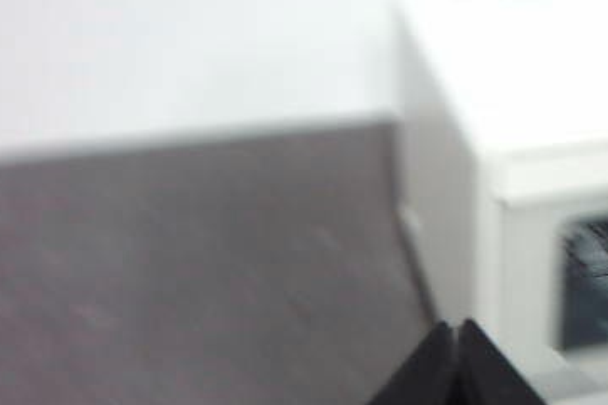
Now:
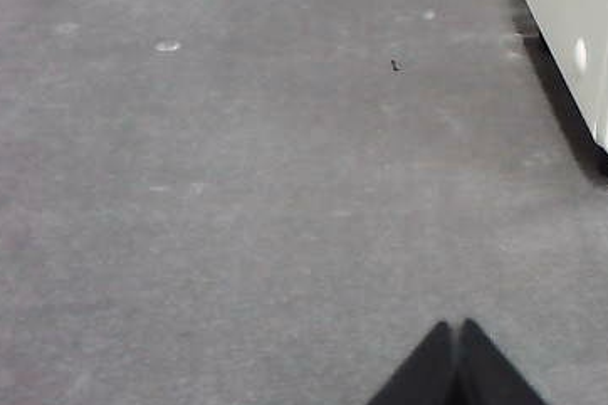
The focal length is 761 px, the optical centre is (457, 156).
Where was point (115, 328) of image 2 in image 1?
out of view
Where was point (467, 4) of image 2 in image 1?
[363, 222]
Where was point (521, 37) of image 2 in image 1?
[408, 264]
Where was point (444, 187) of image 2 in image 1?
out of view
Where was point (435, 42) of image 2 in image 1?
[336, 277]
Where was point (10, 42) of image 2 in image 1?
out of view
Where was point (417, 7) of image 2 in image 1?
[318, 233]
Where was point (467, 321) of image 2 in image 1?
on the gripper
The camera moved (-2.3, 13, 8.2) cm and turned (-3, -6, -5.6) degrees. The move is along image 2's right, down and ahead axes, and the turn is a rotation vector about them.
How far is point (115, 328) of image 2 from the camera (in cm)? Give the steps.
Same point in image 1: out of view, so can't triangulate
Estimated depth ≈ 28.3 cm
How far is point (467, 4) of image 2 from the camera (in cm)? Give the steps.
Same point in image 1: (363, 222)
Lens distortion: small
Without the rotation = (363, 222) rotated by (3, 6, 5.6) degrees = (439, 176)
Disparity in y = 176 − 4 = 172 px
Pixels from centre = 176 − 156 = 20 px
Depth = (focal length × move down − pixels from centre × move ahead) ÷ disparity = (761 × 13 − 20 × 8.2) ÷ 172 = (9893 − 164) ÷ 172 = 9729 ÷ 172 = 56.6 cm
